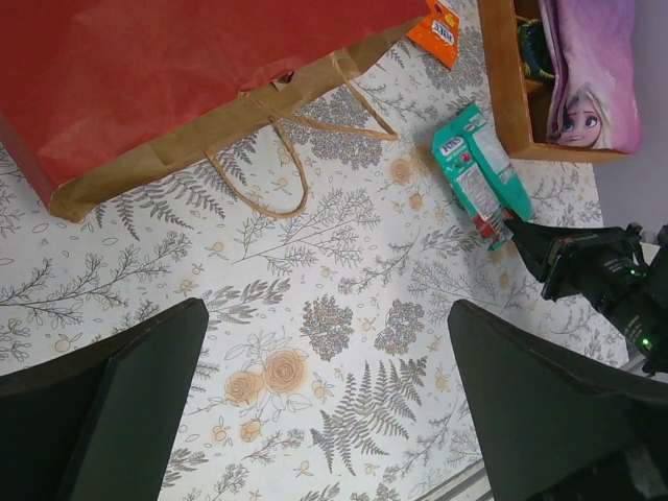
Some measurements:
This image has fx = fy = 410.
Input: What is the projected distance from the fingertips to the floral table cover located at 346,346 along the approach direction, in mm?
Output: I'd say 110 mm.
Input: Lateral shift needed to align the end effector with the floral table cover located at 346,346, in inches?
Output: 0.5 in right.
